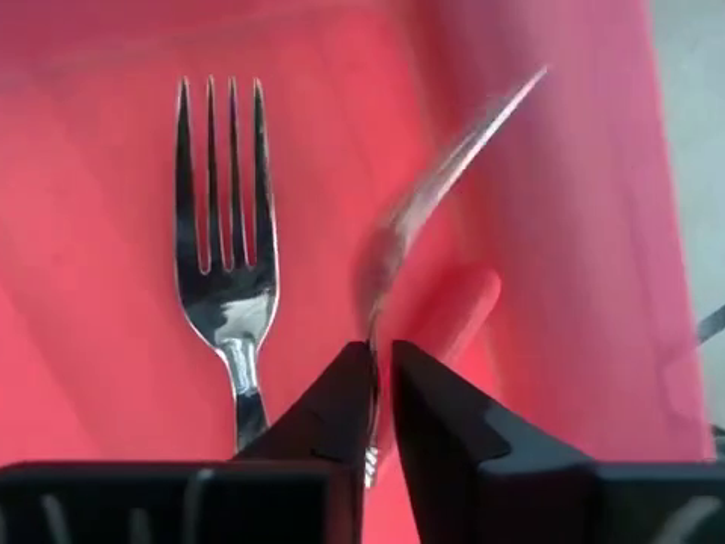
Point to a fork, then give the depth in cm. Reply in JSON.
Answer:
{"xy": [222, 227], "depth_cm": 12.5}

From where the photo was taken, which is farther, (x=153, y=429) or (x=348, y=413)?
(x=153, y=429)

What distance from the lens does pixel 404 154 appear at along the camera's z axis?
146 mm

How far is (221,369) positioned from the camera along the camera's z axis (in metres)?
0.134

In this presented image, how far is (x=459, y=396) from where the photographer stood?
0.078 meters

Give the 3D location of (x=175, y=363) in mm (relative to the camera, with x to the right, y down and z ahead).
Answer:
(-50, 25, 129)

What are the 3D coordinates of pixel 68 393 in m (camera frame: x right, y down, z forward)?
(-0.074, 0.031, 0.119)

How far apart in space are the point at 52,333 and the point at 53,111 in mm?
53

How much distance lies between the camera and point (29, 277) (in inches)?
4.45

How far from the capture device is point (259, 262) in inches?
5.10

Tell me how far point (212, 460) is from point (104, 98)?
0.333ft

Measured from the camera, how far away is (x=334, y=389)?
7.9 cm

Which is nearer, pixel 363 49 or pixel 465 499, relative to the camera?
pixel 465 499

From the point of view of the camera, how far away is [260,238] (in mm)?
129

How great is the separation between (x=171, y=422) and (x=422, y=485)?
0.077 meters

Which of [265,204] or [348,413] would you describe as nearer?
[348,413]

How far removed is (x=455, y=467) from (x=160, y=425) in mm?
91

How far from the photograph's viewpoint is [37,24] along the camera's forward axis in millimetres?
107
